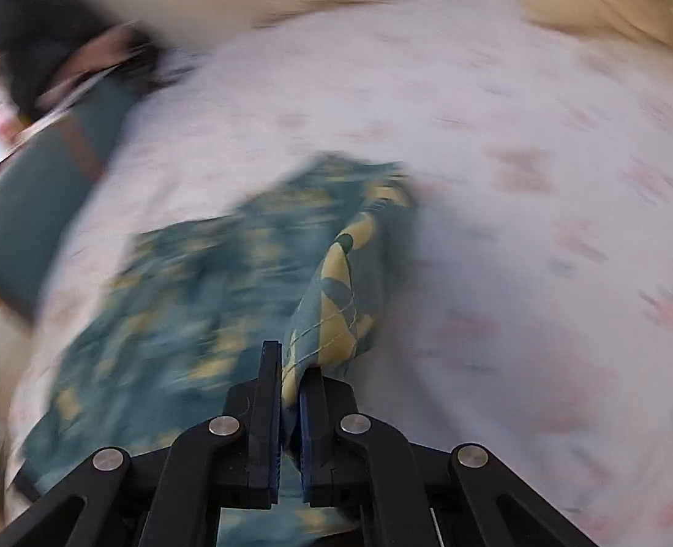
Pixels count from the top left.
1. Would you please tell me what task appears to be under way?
The gripper seems to be lifting or folding a piece of patterned fabric.
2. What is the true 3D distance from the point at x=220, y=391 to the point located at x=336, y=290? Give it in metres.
0.195m
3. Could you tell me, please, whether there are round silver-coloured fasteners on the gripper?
Yes, there are.
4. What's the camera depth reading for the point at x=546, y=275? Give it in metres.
0.226m
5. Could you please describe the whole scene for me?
A black two-fingered gripper is pinching the edge of a teal and yellow patterned piece of fabric. The fabric rests on a pale surface covered with a faded pinkish floral print. Much of the view is blurry, with a blue-green object and something dark at the upper left and beige shapes along the top.
